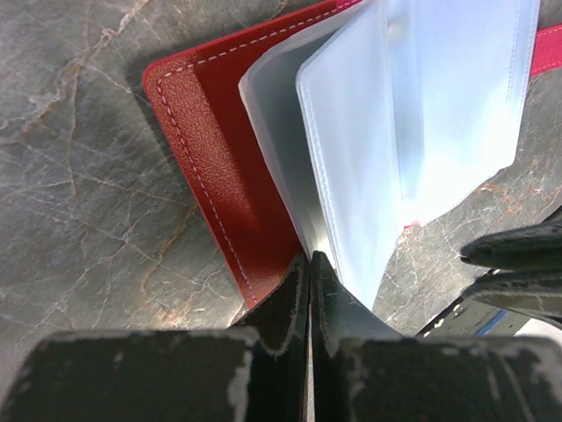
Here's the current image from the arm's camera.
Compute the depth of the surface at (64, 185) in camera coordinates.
Roughly 10.2 cm.

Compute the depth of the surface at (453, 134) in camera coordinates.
Roughly 14.4 cm.

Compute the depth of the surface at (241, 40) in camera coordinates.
Roughly 10.2 cm.

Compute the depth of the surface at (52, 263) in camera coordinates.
Roughly 11.0 cm.

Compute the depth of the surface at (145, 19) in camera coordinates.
Roughly 9.4 cm.

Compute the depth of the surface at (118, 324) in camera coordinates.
Roughly 12.8 cm.

